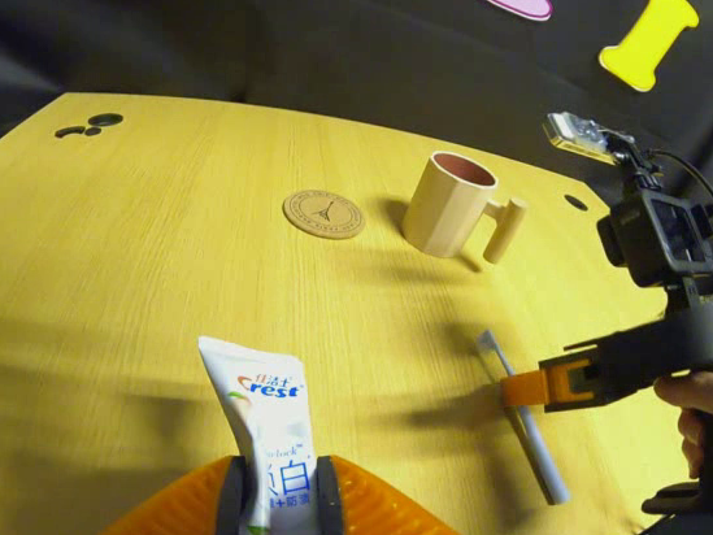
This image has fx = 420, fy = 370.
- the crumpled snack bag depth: no crumpled snack bag in this image
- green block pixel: green block not found
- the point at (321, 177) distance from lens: 517 millimetres
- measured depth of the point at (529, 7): 501 millimetres
